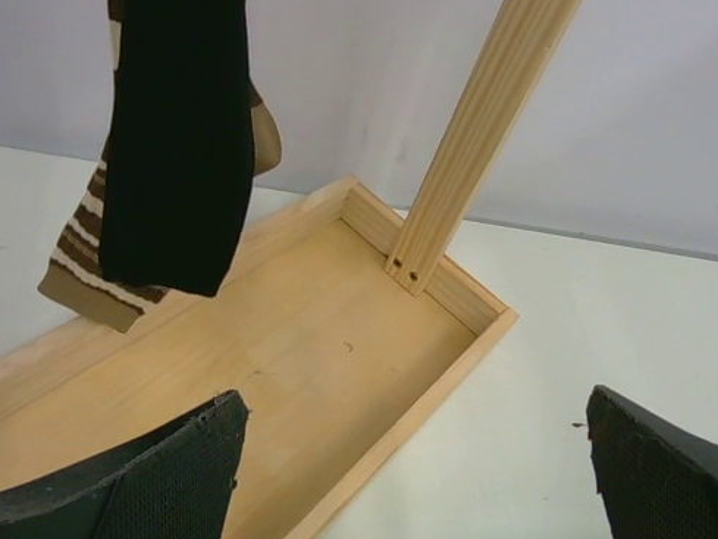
- Ignoring left-right and up-down, how far ahead of the fingers along the approach axis is the brown striped sock (cm)? Answer in JSON.
- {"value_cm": 19.2}
- Sideways move to line up with the wooden tray seen at (345,325), please. Report lengths in cm. Answer in JSON. Use signs: + is right.
- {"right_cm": -6.8}
- Compared with the jaws, is the brown striped sock on the left or the right? Answer in JSON.
- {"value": "left"}
- How far must you still advance to be level with the wooden tray seen at (345,325) (cm)? Answer in JSON.
- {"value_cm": 27.7}
